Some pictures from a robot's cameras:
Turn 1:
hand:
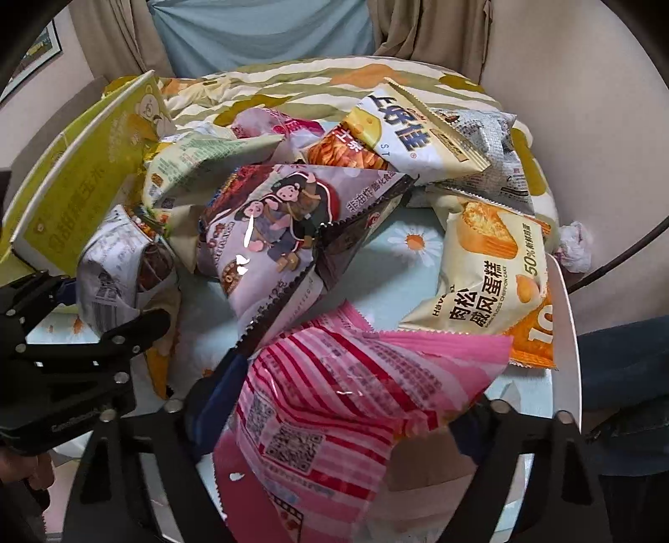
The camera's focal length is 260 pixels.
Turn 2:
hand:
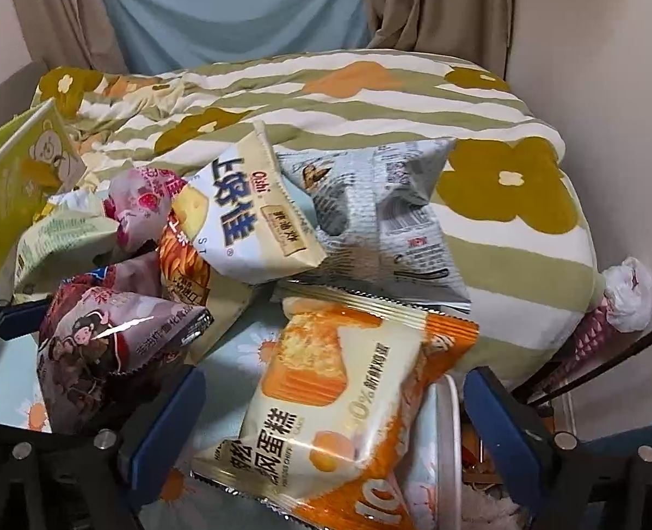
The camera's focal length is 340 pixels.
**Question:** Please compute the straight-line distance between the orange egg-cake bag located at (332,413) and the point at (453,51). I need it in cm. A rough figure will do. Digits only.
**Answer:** 139

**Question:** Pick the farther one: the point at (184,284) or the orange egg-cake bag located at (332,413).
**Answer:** point at (184,284)

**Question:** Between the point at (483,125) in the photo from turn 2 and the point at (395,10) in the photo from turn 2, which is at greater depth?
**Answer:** point at (395,10) in the photo from turn 2

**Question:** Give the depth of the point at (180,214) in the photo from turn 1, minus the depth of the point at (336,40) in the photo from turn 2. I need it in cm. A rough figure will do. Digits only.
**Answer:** -110

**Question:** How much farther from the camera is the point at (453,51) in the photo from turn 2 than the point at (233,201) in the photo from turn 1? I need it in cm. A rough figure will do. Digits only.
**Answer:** 94

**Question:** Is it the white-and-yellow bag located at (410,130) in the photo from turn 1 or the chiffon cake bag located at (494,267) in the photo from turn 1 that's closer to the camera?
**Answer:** chiffon cake bag

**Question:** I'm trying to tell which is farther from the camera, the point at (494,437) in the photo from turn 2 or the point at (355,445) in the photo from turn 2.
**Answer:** point at (355,445) in the photo from turn 2

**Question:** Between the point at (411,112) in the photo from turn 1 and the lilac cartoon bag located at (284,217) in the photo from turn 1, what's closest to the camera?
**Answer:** lilac cartoon bag located at (284,217) in the photo from turn 1

